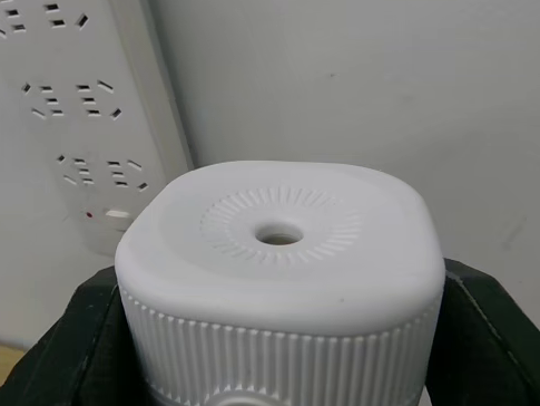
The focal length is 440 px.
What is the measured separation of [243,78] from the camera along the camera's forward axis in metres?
0.200

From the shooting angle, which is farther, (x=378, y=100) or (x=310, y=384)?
(x=378, y=100)

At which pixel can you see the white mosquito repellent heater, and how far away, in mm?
(276, 292), 61 mm

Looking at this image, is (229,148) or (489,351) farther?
(229,148)

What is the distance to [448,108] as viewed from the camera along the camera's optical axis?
0.180 metres

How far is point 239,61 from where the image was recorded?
0.644 feet

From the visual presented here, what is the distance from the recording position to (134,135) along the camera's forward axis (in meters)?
0.200

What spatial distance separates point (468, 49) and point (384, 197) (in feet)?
0.352

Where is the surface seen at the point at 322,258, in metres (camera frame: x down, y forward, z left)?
(0.009, 0.070, -0.008)

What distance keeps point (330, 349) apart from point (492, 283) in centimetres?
3.4

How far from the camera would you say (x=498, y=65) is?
0.166 meters

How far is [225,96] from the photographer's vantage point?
0.207 meters

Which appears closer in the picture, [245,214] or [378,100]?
[245,214]

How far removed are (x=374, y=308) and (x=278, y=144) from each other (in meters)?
0.159

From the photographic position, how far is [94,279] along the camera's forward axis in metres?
0.078

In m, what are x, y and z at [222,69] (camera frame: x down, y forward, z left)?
(-0.060, 0.200, 0.022)

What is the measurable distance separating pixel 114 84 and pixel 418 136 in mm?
132

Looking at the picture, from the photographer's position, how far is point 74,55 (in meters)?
0.181
